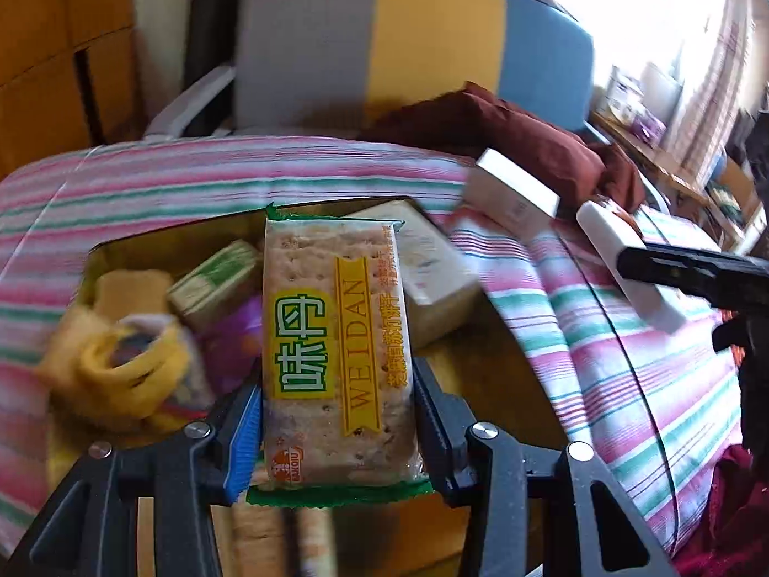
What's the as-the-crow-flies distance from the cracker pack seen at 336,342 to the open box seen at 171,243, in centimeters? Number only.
19.6
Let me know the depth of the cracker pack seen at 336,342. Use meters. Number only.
0.105
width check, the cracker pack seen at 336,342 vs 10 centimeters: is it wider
No.
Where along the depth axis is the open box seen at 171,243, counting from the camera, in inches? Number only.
9.6
